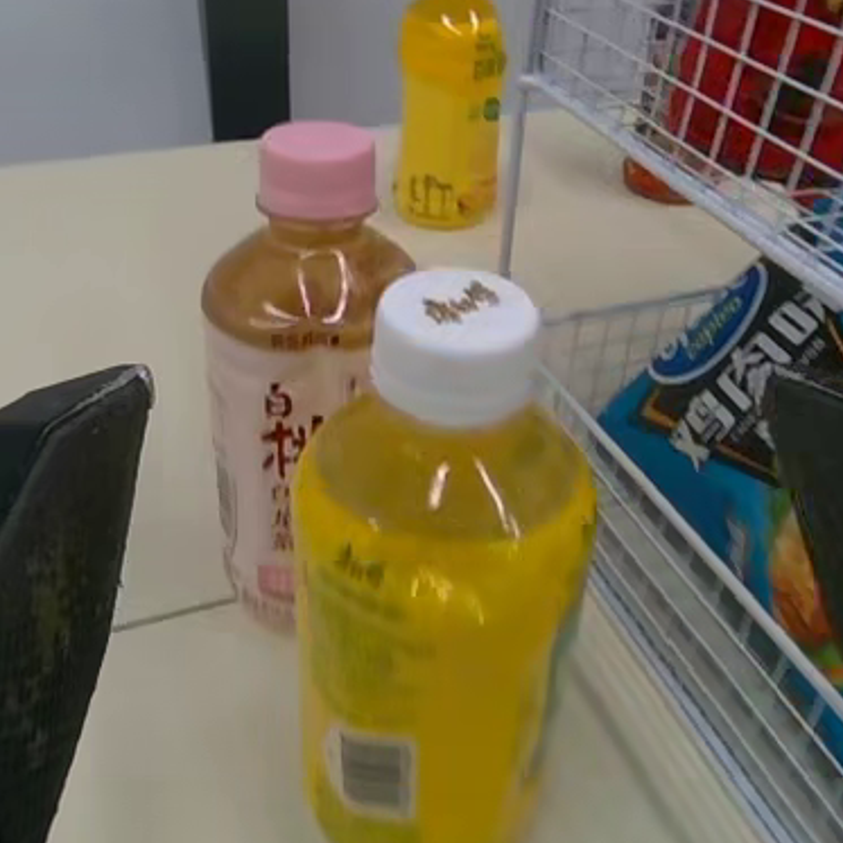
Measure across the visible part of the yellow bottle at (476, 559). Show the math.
Physical span ≈ 5.7 cm
Edge pixels: (294, 559), (588, 559)
Span in the image = 588 − 294 = 294 px
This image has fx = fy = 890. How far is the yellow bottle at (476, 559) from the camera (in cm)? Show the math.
Depth = focal length × physical span ÷ span in the image = 890 × 5.7 ÷ 294 = 17.3 cm
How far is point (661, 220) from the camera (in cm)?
54.0
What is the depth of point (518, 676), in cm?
17.0
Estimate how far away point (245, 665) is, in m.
0.269
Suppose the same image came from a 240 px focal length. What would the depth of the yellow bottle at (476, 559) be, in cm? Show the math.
Depth = focal length × physical span ÷ span in the image = 240 × 5.7 ÷ 294 = 4.7 cm
